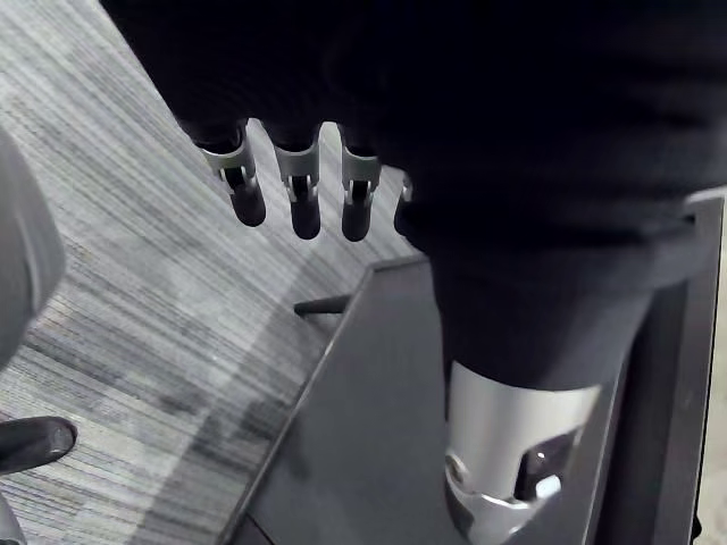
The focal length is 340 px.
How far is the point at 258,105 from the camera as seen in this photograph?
0.222 ft

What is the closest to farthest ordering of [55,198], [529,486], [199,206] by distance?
[529,486]
[55,198]
[199,206]

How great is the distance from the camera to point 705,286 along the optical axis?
23.1cm

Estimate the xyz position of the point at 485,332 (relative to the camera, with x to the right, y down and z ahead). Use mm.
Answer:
(22, 10, 66)

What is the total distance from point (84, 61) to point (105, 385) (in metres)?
0.505

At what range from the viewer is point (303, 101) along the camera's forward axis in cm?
6.3

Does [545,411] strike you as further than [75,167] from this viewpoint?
No

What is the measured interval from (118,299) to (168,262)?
9.2cm

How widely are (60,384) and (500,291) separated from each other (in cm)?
66.6

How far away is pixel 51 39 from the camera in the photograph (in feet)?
1.654

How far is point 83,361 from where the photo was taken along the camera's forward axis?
0.514 meters

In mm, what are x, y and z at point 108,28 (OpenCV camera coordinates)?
(-426, -406, 546)

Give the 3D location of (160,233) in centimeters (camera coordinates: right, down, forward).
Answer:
(-35.9, -8.0, 58.2)

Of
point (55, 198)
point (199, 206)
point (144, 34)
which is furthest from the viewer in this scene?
point (199, 206)

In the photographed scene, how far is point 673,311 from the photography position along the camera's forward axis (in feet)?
0.772

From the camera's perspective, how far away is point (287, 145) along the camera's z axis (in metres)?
0.131

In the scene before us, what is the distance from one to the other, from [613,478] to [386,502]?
18.1 cm

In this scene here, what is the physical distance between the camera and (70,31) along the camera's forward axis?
1.700 feet

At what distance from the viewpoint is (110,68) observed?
54.7 cm

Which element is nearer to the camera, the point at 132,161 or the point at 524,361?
the point at 524,361

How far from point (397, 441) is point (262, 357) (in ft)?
1.391

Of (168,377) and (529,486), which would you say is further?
(168,377)

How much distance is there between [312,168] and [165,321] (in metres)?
0.550
